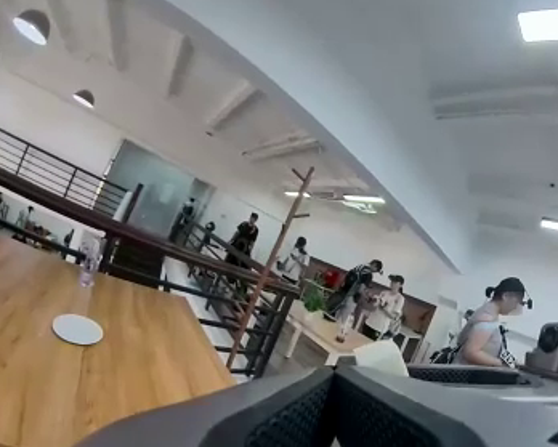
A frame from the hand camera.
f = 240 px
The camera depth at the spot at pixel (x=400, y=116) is 2.09 m.
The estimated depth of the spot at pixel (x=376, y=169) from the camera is 1.96 m.
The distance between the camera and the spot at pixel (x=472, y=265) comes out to 3.38 m.
